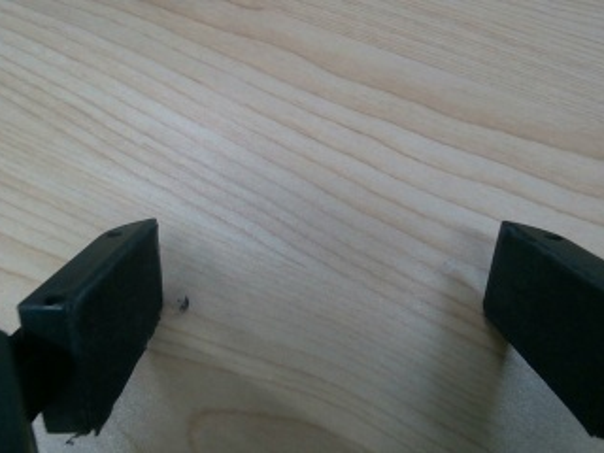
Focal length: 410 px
pixel (516, 87) z distance from camera (inches): 5.5
pixel (527, 382) z distance from camera (inches): 3.8
pixel (82, 318) z distance from camera (inches): 2.3
pixel (285, 133) z distance from camera (inches): 5.0
pixel (89, 427) z distance from camera (inches): 2.4
